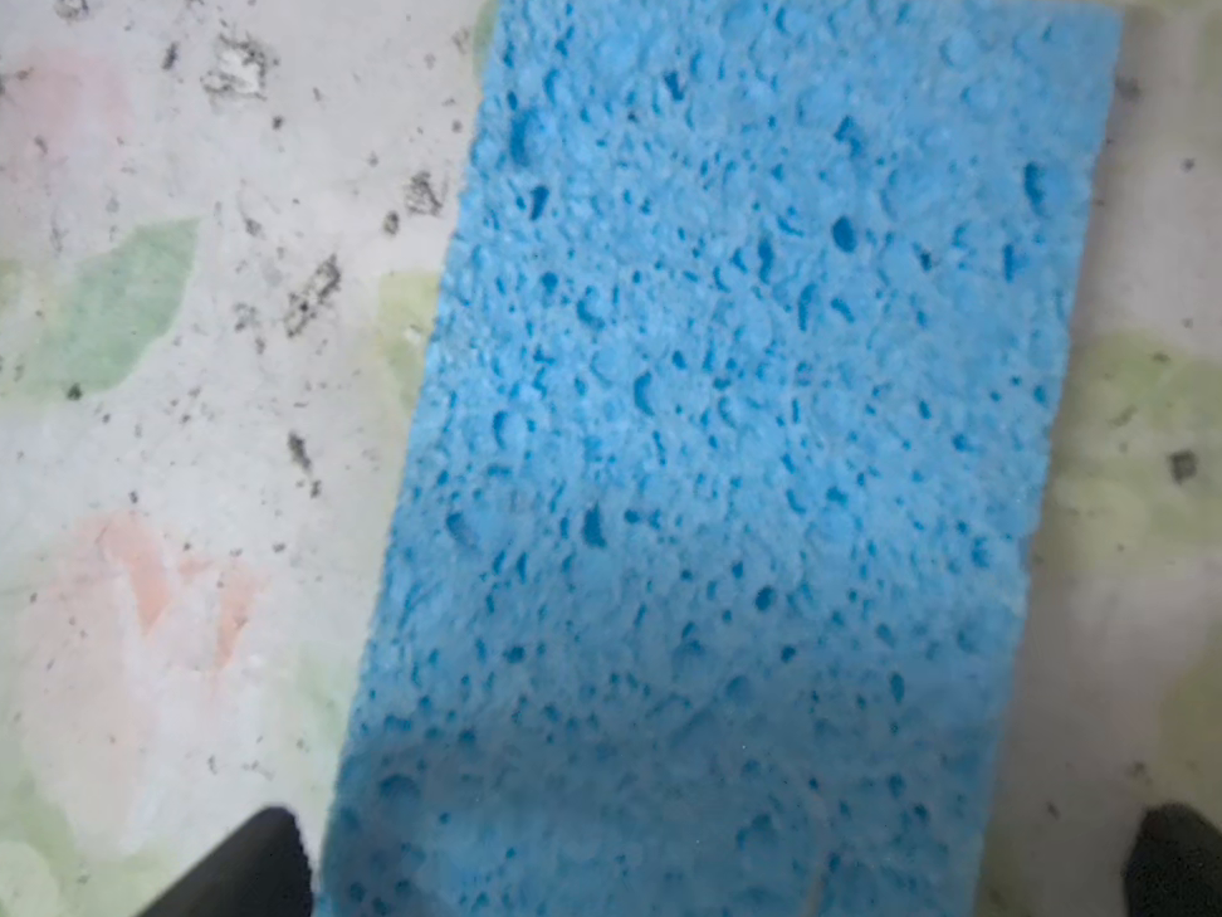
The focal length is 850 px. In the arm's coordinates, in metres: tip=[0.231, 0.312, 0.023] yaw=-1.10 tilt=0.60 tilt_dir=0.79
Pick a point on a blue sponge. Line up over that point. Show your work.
Blue sponge: at (738, 462)
Where the gripper would land: (714, 848)
Offset right in the picture ≈ 0.003 m
Offset up in the picture ≈ 0.040 m
Picture right, in the arm's axes = (cos(yaw), sin(yaw)) = (cos(-1.10), sin(-1.10)) = (0.454, -0.891)
Picture up, in the arm's axes = (-sin(yaw), cos(yaw)) = (0.891, 0.454)
Move = offset right × picture right + offset up × picture up = 0.003 × (0.454, -0.891) + 0.040 × (0.891, 0.454) = (0.037, 0.015) m
Target = tip + move = (0.231, 0.312) + (0.037, 0.015) = (0.268, 0.327) m
Length of the move = √(0.037² + 0.015²) = 0.040 m
Lined up before moving (within 0.02 m)? 0.040 ≥ 0.02, so no
